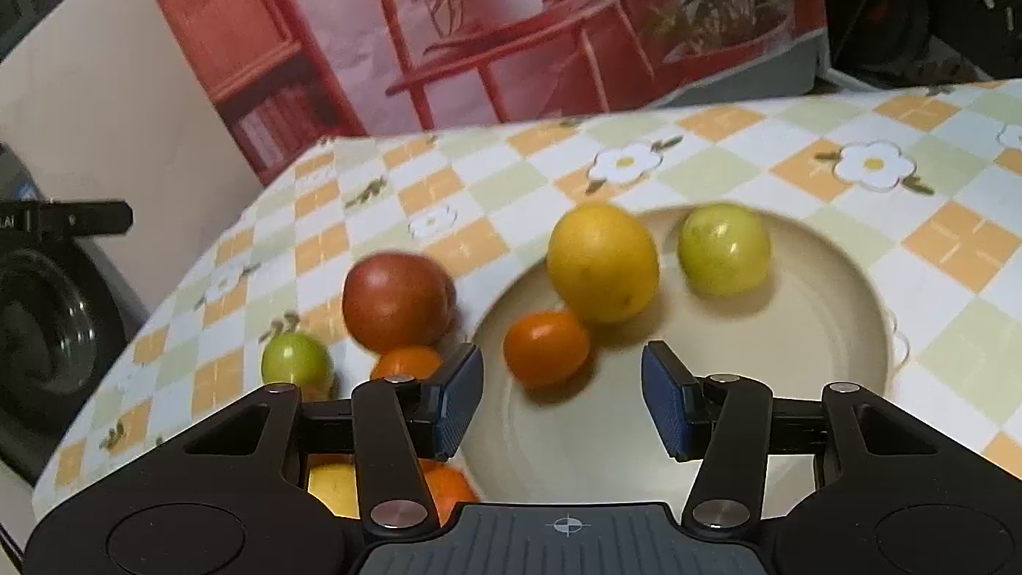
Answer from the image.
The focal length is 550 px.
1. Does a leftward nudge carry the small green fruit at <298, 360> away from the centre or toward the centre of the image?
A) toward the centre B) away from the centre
B)
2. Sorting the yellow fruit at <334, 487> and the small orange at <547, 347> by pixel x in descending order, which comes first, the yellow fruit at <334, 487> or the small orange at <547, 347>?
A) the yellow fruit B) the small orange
B)
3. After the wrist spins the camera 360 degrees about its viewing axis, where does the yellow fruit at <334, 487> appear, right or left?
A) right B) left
B)
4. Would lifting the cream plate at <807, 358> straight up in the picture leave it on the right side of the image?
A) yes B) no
A)
